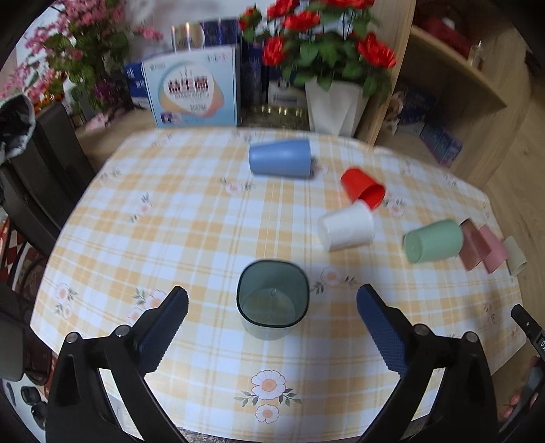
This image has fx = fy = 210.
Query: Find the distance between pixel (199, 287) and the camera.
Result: Approximately 25.6 centimetres
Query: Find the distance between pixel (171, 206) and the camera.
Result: Approximately 33.2 centimetres
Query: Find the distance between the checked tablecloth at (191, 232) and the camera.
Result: Approximately 30.4 centimetres
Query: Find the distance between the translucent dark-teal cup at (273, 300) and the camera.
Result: Approximately 25.3 centimetres
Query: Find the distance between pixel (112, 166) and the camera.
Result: Approximately 39.6 centimetres
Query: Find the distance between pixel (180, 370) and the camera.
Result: Approximately 19.0 centimetres
